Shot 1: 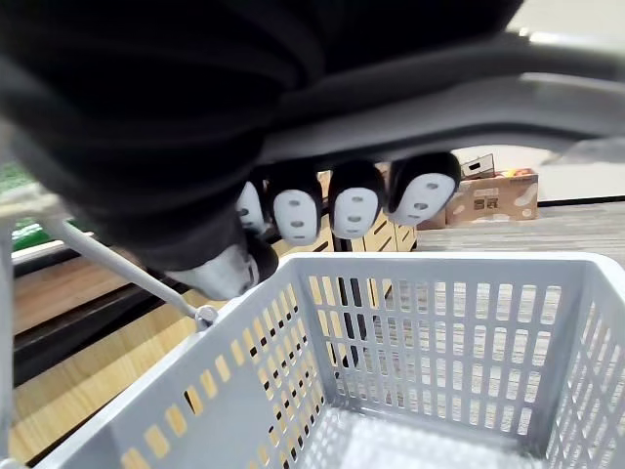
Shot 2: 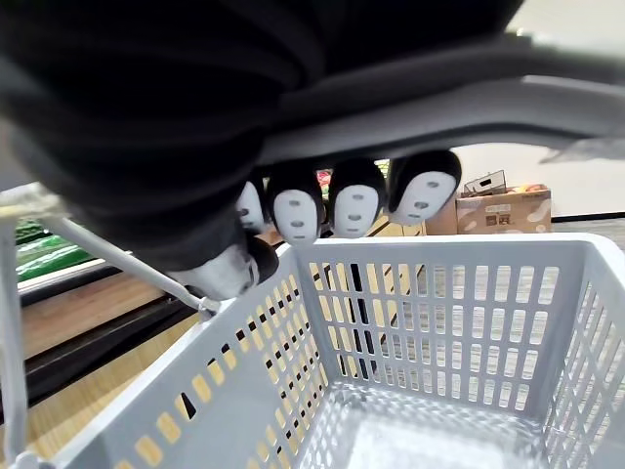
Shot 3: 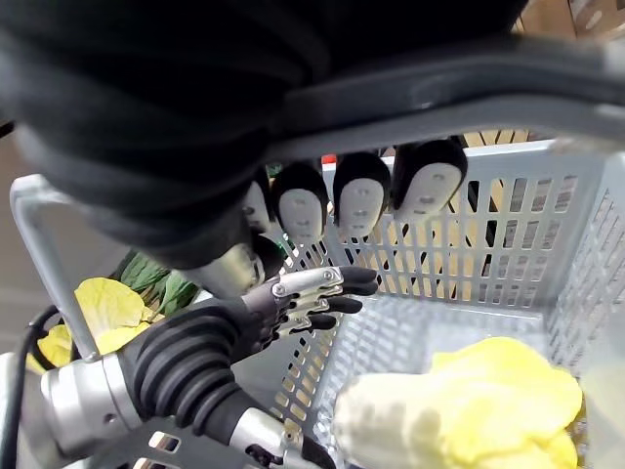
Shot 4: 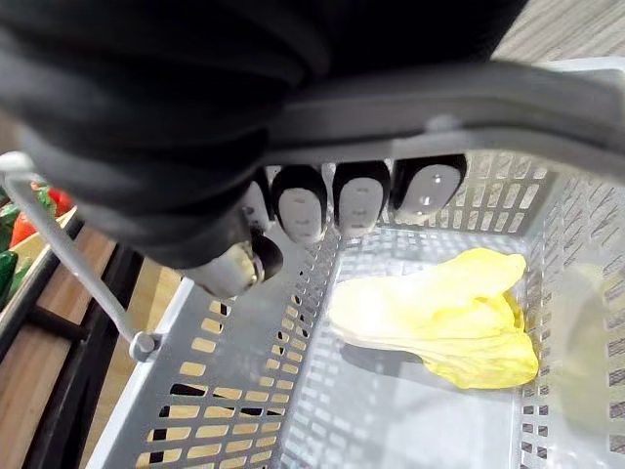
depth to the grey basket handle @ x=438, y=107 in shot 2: 6.3 cm
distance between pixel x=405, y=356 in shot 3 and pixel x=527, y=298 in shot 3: 15.0 cm
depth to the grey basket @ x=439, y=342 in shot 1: 28.3 cm
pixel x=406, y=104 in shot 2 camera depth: 6.4 cm
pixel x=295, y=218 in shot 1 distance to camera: 9.1 cm
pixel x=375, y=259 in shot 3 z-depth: 38.1 cm
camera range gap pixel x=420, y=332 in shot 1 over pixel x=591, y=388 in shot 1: 9.3 cm
